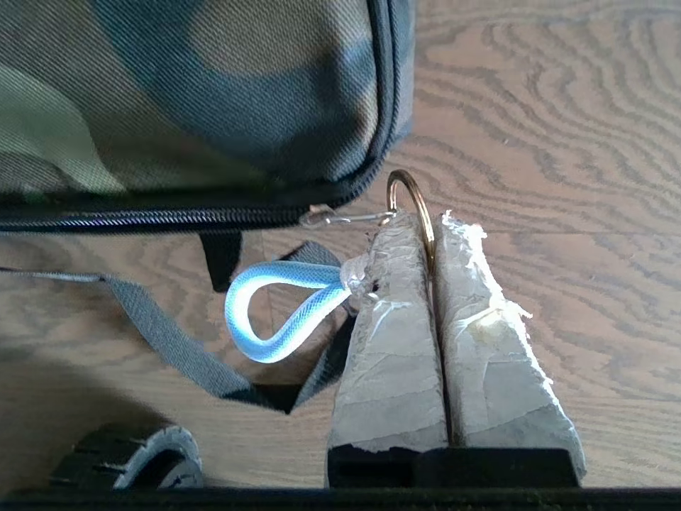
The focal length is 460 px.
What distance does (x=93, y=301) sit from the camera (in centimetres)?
41.0

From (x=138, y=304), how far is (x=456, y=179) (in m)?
0.277

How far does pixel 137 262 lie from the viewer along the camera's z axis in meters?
0.390

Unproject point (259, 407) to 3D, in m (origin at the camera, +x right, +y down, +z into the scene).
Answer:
(-0.067, 0.128, 0.398)

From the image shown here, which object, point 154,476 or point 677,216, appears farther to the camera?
point 154,476

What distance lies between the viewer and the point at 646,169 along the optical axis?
285 millimetres

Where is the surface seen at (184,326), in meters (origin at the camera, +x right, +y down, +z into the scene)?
(-0.129, 0.059, 0.398)

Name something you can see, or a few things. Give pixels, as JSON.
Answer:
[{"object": "metal ring", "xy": [411, 203]}]

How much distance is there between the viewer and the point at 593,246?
1.006ft

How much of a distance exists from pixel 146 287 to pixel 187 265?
0.044 meters

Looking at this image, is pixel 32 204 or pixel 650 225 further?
pixel 650 225

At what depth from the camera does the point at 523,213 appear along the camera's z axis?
1.021 ft

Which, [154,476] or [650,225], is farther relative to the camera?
[154,476]

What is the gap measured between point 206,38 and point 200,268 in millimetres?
256

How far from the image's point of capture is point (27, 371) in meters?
0.448

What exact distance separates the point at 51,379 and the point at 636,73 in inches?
20.94

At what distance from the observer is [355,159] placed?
0.153 metres

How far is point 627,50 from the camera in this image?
269 millimetres
